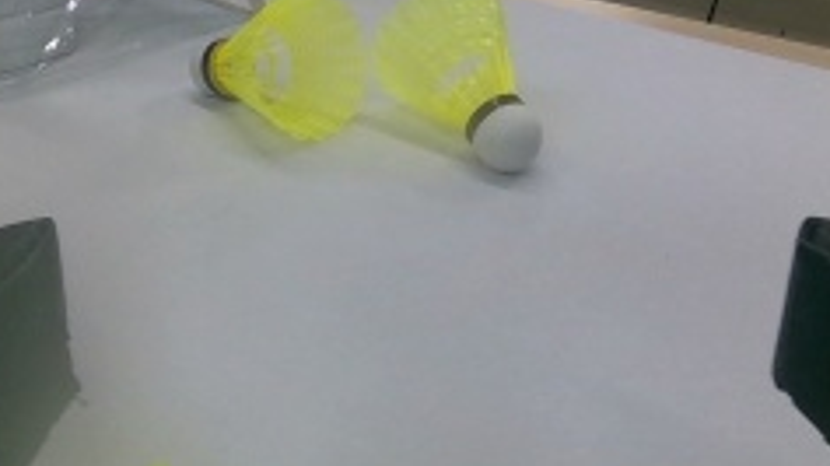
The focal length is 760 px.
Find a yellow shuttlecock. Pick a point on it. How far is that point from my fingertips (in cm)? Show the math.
Where the fingertips would meet: at (413, 239), depth ~ 11.2 cm
Yellow shuttlecock: at (443, 64), depth ~ 30.7 cm
Ahead = object depth - fingertip depth = 30.7 - 11.2 = 19.5 cm
Right of the fingertips ~ 2.7 cm
Down from the fingertips ~ -5.9 cm
Straight-line distance = sqrt(ahead**2 + right**2 + down**2) = sqrt(19.5**2 + 2.7**2 + (-5.9)**2) = 20.6 cm
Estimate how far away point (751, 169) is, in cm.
30.0
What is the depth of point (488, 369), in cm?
20.5
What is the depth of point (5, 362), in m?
0.077
